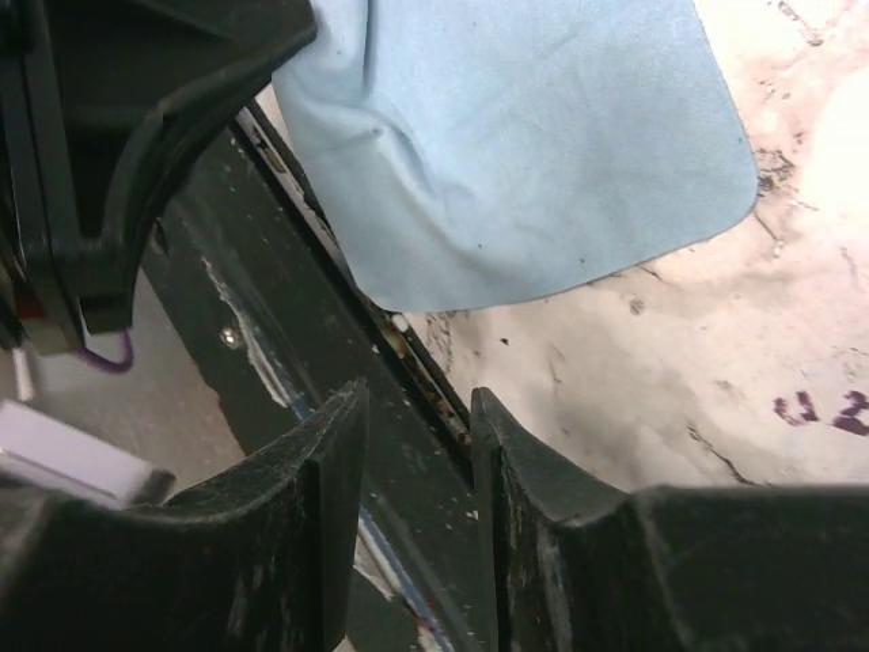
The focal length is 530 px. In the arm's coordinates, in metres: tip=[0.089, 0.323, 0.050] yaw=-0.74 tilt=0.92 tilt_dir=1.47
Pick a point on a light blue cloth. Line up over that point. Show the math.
Light blue cloth: pixel (498, 150)
Where the gripper would land: (492, 371)
Error right in the picture ~ 0.004 m
Error up in the picture ~ 0.070 m
Picture right, in the arm's axes = (cos(yaw), sin(yaw)) = (cos(-0.74), sin(-0.74)) = (0.738, -0.674)
Picture up, in the arm's axes = (-sin(yaw), cos(yaw)) = (0.674, 0.738)
Move = error right * picture right + error up * picture up = 0.004 * (0.738, -0.674) + 0.070 * (0.674, 0.738) = (0.050, 0.049) m
Goal = tip + move = (0.089, 0.323) + (0.050, 0.049) = (0.139, 0.372) m
Length of the move = sqrt(0.050**2 + 0.049**2) = 0.070 m
Lined up already (within 0.02 m)? 0.070 >= 0.02, so no
